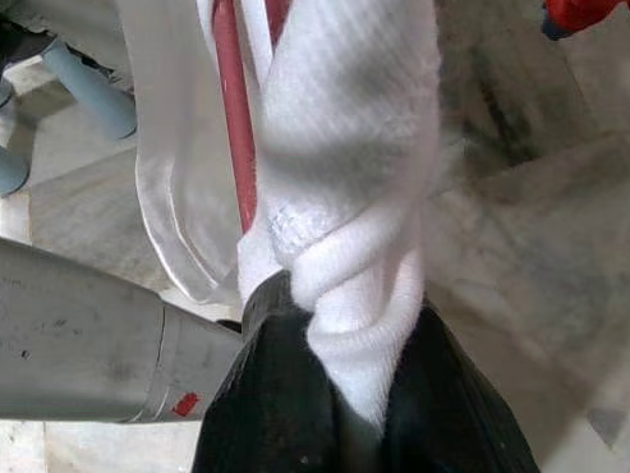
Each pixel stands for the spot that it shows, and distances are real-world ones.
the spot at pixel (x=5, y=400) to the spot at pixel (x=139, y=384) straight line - 0.070 m.
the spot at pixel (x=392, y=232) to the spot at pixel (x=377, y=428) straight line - 0.024 m.
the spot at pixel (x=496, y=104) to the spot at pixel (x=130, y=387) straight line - 0.816 m.
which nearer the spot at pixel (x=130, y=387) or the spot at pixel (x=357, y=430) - The spot at pixel (x=357, y=430).
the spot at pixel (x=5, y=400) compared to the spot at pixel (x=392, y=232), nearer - The spot at pixel (x=392, y=232).
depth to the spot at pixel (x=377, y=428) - 0.061 m.
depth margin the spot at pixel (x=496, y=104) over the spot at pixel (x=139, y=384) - 0.622 m.
